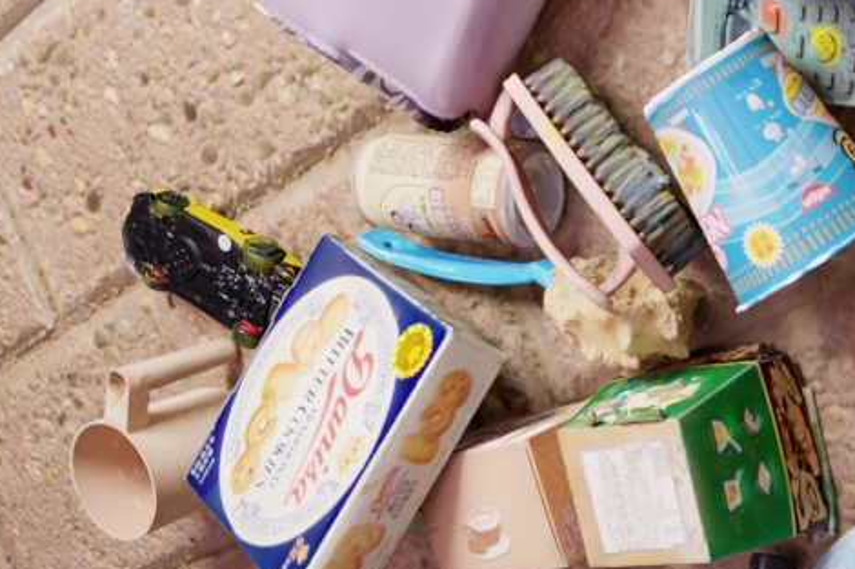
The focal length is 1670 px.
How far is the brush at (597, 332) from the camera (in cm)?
95.0
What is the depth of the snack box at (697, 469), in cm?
89.4
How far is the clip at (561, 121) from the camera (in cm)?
92.6
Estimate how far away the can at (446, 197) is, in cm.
95.5
